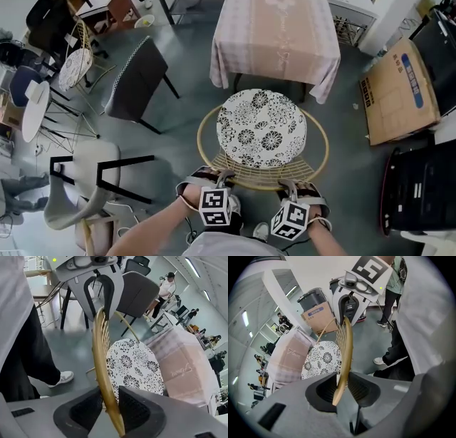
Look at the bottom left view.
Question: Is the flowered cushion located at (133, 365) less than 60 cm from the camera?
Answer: yes

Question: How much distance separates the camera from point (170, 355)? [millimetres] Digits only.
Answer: 554

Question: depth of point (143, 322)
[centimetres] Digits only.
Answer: 179.0

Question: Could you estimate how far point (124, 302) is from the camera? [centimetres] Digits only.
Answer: 68.4

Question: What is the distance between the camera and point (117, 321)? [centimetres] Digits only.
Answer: 138.6

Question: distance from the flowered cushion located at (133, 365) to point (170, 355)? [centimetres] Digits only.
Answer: 34.5

